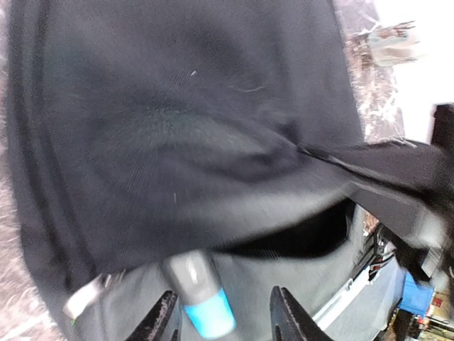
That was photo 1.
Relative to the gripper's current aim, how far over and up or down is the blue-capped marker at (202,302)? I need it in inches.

0.5 inches to the left, then 1.5 inches down.

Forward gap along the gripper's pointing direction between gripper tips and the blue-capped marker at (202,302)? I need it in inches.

1.0 inches.

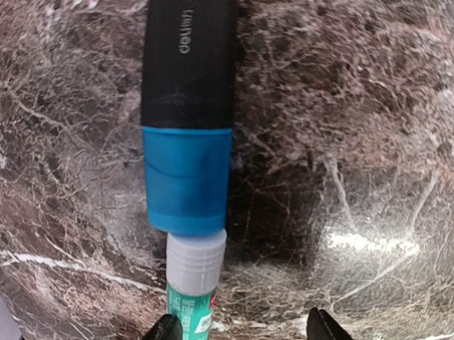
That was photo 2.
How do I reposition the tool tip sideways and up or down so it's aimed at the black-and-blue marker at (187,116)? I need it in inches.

0.6 inches to the left, then 3.0 inches up.

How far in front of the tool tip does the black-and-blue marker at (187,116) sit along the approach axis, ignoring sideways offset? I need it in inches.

0.2 inches.

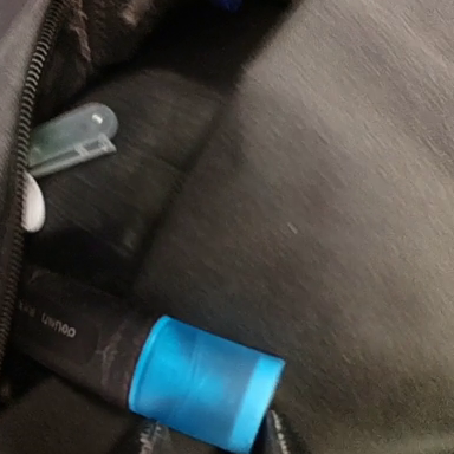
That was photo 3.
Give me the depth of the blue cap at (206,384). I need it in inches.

3.0 inches.

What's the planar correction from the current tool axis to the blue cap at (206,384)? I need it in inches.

0.1 inches to the left, then 1.0 inches up.

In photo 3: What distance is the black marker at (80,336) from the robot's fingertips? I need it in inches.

1.6 inches.

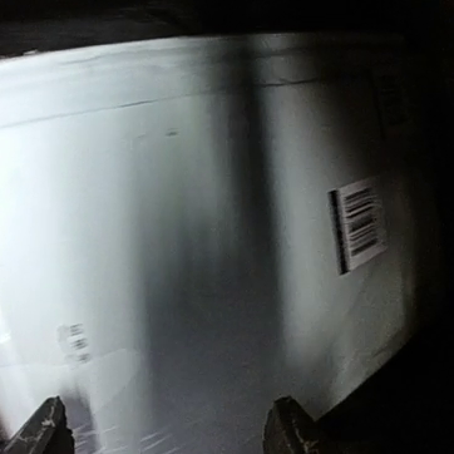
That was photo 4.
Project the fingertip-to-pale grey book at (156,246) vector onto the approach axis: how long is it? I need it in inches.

1.5 inches.

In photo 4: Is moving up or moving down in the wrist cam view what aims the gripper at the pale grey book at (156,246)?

Up.

